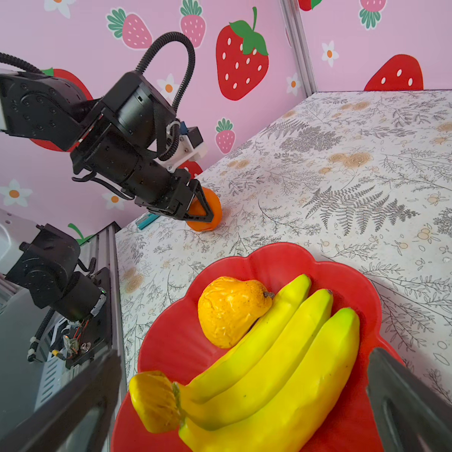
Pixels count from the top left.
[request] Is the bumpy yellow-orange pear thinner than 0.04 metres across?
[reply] no
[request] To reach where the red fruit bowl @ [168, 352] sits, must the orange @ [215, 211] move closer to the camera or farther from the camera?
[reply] closer
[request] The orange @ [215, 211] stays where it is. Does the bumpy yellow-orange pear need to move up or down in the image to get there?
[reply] up
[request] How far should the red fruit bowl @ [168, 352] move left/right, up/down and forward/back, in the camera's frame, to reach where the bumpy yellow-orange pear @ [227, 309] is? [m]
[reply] right: 0.067 / up: 0.055 / back: 0.031
